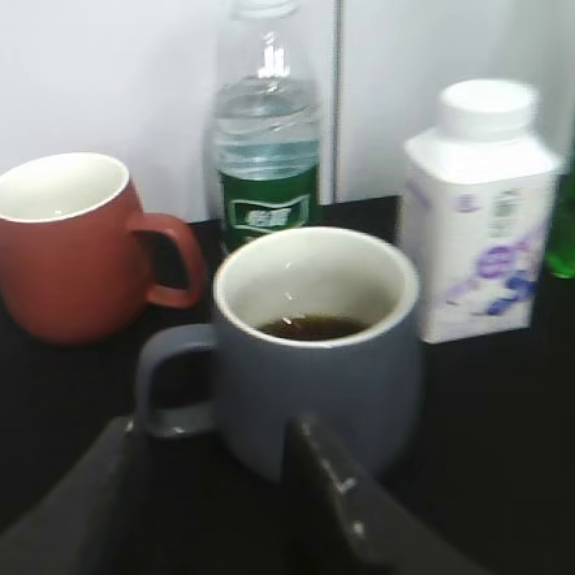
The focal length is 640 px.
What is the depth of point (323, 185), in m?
0.439
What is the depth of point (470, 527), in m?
0.244
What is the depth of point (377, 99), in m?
0.409
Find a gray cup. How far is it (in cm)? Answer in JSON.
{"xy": [320, 366], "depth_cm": 22.3}
